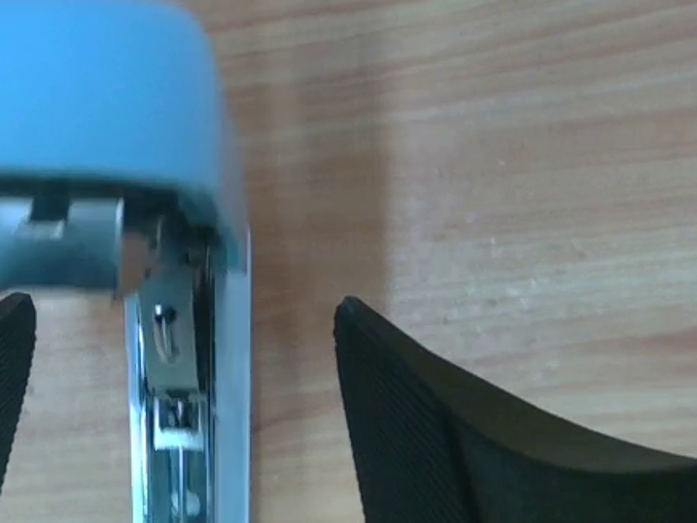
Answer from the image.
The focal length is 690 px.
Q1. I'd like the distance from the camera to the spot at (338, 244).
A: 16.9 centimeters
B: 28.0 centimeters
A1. A

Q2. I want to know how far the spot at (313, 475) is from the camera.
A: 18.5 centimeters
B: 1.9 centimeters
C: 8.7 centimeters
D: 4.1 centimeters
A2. A

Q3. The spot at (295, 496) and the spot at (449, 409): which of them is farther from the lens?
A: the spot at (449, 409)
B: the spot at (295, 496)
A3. B

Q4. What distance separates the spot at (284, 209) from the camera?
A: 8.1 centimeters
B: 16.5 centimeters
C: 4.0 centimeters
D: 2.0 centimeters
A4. B

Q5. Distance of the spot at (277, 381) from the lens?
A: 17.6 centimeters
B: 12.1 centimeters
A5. A

